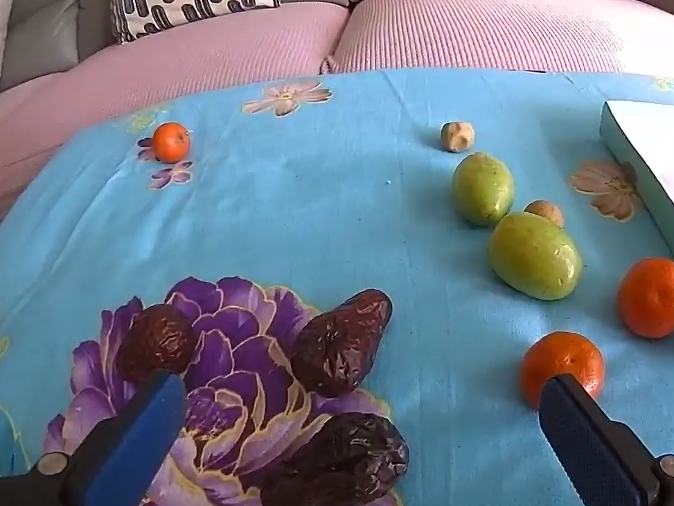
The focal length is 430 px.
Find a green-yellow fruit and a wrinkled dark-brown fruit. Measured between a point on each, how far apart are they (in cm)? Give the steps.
Green-yellow fruit: at (534, 256), depth ≈ 17.6 cm
Wrinkled dark-brown fruit: at (334, 349), depth ≈ 16.8 cm
Difference across the image ≈ 9.4 cm
Depth difference = 17.6 − 16.8 = 0.8 cm
Distance = √(difference across the image² + depth difference²) = √(9.4² + 0.8²) = 9.4 cm
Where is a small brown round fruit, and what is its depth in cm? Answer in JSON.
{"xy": [457, 136], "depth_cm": 26.3}
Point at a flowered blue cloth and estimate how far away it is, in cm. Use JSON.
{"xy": [307, 193], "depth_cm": 27.2}
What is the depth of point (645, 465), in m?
0.063
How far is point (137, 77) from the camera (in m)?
0.546
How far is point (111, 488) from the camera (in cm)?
6.4
